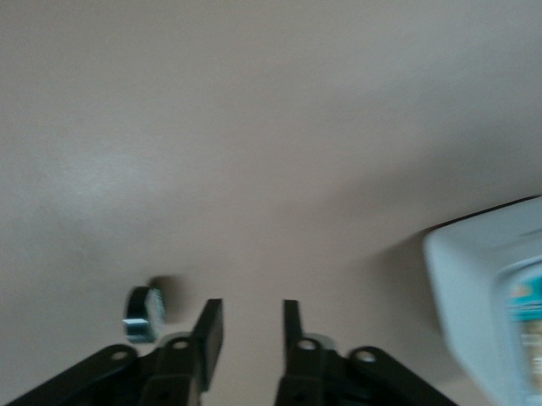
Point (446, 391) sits 36.4 centimeters from the camera.
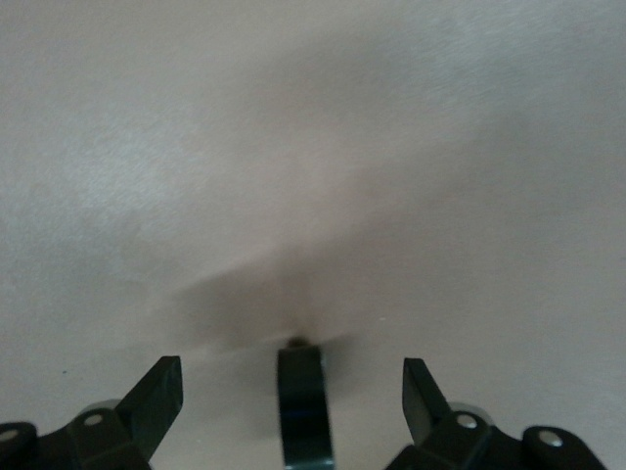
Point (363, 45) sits 14.7 centimeters from the camera.
